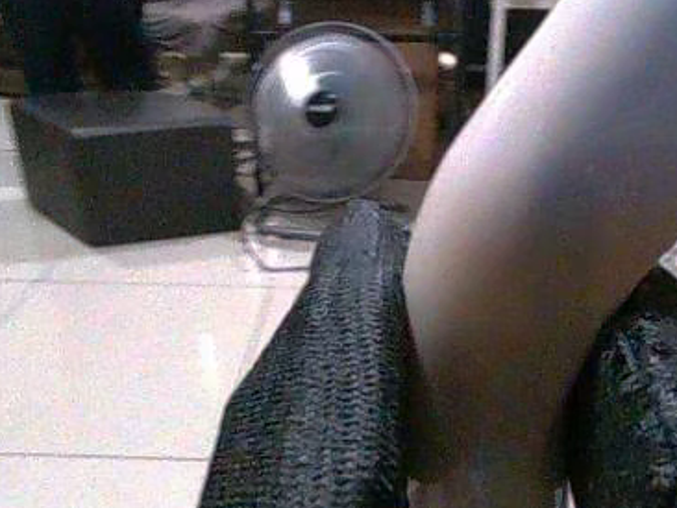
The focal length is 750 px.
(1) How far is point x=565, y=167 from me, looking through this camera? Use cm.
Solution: 6.3 centimeters
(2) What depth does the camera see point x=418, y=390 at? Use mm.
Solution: 76 millimeters
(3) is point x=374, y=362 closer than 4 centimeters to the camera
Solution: no
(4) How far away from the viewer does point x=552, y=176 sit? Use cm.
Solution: 6.3 centimeters
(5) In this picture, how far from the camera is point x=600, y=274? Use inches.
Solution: 2.6 inches
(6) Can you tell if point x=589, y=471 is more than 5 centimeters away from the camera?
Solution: yes
